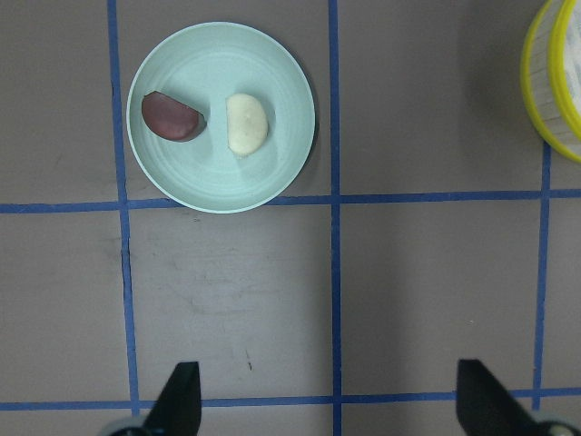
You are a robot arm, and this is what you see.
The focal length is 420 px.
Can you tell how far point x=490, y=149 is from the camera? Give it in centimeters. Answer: Depth: 47.7 cm.
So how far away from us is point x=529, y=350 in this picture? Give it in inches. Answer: It's roughly 19.7 in from the lens.
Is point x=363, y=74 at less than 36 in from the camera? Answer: yes
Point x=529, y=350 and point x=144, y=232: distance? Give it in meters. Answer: Close to 0.473 m.
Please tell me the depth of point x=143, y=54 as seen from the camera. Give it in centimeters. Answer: 46.4 cm from the camera.
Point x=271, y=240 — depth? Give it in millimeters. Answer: That's 485 mm.
